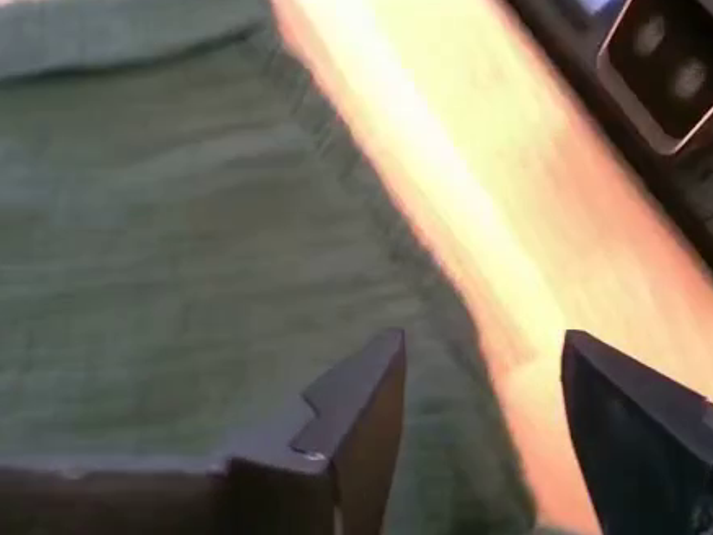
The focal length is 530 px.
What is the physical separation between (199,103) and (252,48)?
30 mm

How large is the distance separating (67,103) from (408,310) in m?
0.143

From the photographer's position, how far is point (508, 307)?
0.153 metres

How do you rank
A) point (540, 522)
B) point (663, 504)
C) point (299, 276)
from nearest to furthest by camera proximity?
point (663, 504), point (540, 522), point (299, 276)

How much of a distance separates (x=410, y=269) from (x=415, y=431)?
1.87 inches

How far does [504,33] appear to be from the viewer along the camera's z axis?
0.195 m

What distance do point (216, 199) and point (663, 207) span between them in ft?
0.476

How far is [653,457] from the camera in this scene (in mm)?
64

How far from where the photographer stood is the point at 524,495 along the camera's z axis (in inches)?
5.19

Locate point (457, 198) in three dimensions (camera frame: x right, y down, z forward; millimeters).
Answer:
(33, -22, 169)

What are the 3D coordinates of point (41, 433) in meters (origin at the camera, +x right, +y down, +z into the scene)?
(-0.084, 0.044, 0.152)

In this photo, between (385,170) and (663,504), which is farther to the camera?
(385,170)

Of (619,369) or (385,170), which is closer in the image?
(619,369)

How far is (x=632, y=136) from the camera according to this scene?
16.5cm

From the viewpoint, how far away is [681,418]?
0.207ft

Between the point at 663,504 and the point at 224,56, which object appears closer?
the point at 663,504

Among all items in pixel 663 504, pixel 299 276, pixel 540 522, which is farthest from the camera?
pixel 299 276

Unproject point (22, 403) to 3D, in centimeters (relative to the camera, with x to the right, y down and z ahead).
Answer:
(-9.1, 3.7, 15.6)

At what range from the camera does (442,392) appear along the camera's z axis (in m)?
0.145

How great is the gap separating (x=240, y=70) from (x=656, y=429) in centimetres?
18.2

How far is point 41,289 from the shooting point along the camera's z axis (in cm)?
16.9

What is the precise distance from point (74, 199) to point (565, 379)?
161 mm

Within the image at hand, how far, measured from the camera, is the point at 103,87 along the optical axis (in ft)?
0.654
